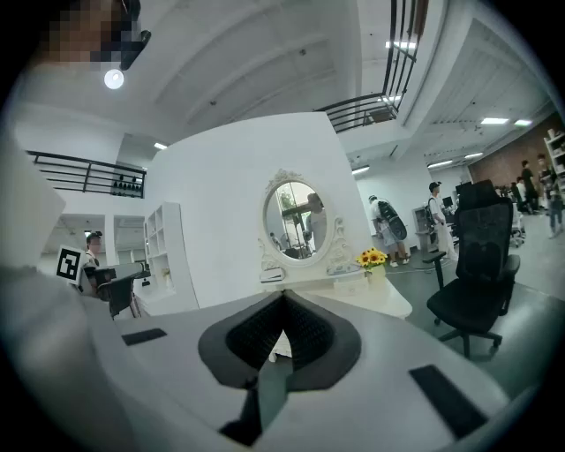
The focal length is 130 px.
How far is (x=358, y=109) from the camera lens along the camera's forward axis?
7.356 ft

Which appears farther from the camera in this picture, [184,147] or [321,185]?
[184,147]

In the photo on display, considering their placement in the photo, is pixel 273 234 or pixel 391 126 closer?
pixel 273 234

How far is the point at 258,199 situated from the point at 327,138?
728 millimetres

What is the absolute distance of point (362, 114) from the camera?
224.3 centimetres

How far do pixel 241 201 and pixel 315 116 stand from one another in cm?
97.1

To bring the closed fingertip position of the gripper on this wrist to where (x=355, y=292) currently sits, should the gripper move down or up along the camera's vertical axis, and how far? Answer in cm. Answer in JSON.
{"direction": "down", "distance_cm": 27.8}

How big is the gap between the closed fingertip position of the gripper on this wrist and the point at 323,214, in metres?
0.830

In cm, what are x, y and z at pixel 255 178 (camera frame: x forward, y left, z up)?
(107.6, 24.0, 39.6)

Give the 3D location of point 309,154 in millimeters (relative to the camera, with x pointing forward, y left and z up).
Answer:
(916, -188, 535)

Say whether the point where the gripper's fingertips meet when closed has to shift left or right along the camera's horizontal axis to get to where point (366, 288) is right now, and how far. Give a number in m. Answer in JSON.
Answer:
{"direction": "right", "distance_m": 0.417}

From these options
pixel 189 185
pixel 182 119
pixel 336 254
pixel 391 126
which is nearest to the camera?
pixel 336 254

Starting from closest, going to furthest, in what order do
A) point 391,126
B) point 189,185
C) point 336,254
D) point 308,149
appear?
point 336,254 < point 308,149 < point 189,185 < point 391,126

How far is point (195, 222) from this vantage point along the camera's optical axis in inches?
55.60

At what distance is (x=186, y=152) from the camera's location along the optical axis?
157.2 cm

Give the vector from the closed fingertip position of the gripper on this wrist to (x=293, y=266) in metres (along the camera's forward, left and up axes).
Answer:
(0.802, -0.073, -0.229)

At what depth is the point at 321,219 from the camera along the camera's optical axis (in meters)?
0.885

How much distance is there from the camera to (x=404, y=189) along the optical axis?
8.955 feet

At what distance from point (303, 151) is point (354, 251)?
80.5 centimetres

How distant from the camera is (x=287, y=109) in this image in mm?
3265

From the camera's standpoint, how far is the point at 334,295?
25.40 inches

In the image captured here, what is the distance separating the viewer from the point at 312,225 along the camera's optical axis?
0.909 m

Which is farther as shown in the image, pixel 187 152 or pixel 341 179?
pixel 187 152

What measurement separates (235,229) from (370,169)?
3733 mm

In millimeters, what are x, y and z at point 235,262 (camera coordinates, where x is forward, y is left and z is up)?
(1152, 444, -335)

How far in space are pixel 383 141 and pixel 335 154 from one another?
220.7 centimetres

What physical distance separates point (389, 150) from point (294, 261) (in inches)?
138.30
